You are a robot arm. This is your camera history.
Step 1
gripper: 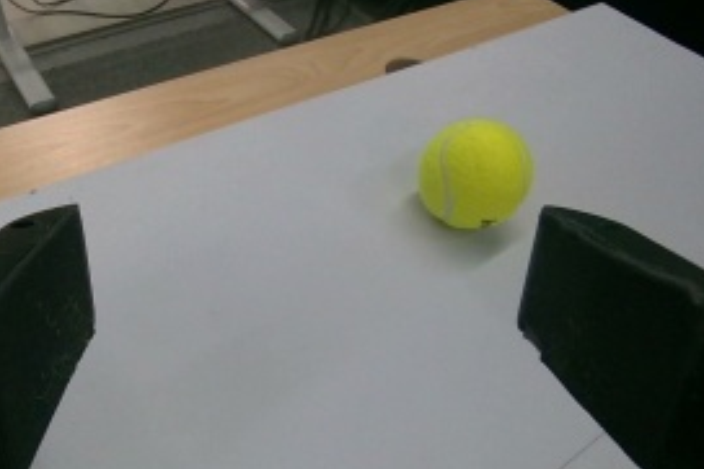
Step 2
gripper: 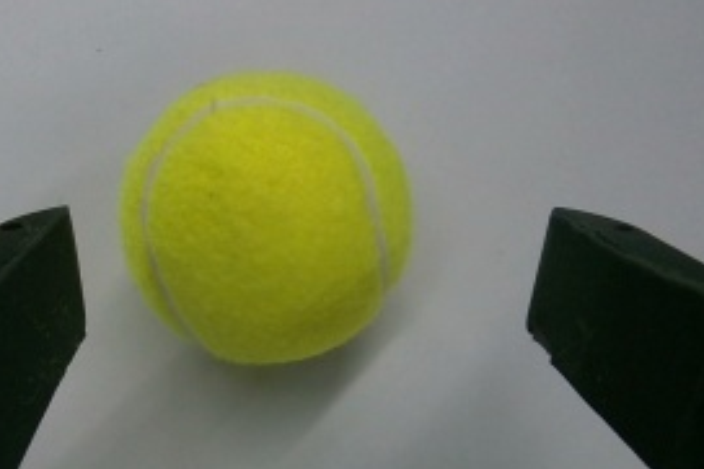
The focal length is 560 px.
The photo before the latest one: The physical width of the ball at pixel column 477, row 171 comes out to 6.4 centimeters.
